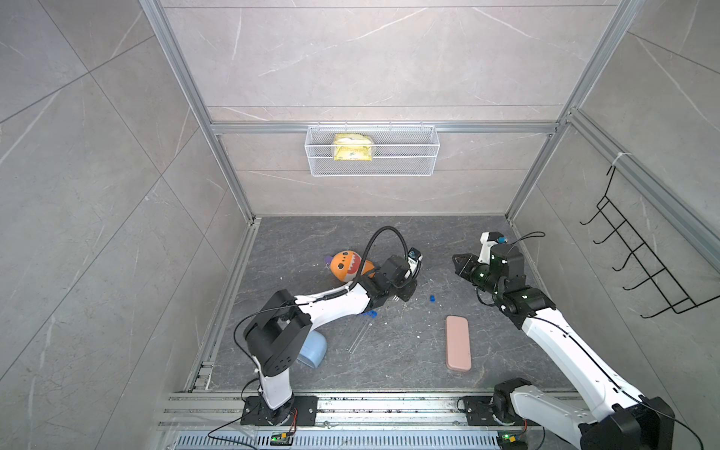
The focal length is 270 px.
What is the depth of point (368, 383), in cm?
80.4
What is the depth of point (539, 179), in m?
1.08
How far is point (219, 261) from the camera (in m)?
1.04
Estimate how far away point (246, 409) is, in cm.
75.2
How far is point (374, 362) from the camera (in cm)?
83.8
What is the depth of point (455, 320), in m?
0.90
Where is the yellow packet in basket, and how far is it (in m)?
(357, 149), 0.882 m
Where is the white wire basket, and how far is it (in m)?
(394, 155), 0.958 m
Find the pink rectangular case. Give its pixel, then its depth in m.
(457, 359), 0.821 m
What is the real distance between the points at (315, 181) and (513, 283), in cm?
82.9
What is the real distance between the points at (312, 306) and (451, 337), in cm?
53.9
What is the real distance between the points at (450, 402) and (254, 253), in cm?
87.3
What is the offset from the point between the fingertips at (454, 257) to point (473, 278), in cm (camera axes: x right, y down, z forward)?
1.2, 4.5, -11.2
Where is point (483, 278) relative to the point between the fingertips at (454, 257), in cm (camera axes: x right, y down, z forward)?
2.6, 4.1, -14.3
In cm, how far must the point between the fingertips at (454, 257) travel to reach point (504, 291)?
22.3
